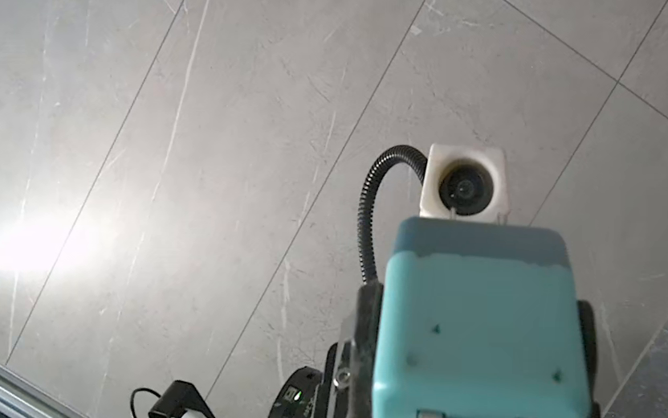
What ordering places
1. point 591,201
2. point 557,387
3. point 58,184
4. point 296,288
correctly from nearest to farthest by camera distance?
point 557,387
point 591,201
point 296,288
point 58,184

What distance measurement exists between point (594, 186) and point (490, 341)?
2.024 feet

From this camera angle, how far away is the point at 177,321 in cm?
75.2

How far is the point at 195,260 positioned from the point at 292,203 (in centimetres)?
14.5

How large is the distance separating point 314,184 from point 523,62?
0.296 m

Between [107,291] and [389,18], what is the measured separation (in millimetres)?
487

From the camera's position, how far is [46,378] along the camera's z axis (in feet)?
2.578

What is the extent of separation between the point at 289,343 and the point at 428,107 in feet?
1.106

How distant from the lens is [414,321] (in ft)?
0.338

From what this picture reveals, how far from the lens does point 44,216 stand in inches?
30.52

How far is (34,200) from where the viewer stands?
30.55 inches

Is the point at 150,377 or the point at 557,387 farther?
the point at 150,377

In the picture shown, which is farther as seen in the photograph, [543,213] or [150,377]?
[150,377]

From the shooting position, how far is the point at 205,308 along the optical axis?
745 mm

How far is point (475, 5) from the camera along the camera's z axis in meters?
0.656

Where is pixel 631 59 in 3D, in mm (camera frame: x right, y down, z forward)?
(364, -171, 622)

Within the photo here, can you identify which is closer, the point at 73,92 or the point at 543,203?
the point at 543,203

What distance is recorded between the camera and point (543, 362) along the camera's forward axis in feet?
0.311

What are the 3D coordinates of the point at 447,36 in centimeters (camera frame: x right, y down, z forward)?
(14.2, -19.3, 66.5)

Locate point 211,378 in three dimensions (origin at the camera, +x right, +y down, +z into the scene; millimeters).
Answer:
(-157, 214, 746)

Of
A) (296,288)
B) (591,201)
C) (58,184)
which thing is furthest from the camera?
(58,184)

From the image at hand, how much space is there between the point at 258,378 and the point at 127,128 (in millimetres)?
338

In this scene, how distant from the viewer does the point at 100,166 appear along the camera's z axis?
758mm
